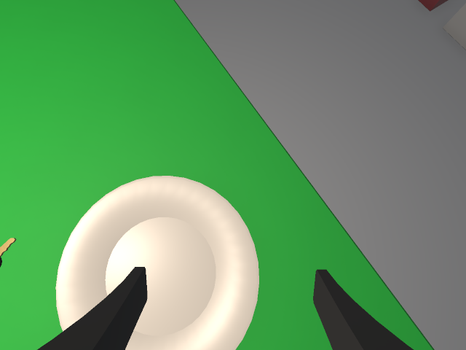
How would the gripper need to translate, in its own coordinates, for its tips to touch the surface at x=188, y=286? Left: 44 mm / down: 94 mm / forward: 124 mm
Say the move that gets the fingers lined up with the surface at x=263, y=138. Right: 36 mm / up: 47 mm
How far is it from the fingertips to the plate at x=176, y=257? Approx. 164 mm
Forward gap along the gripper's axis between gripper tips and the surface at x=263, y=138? Approx. 199 mm
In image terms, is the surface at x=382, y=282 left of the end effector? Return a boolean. False
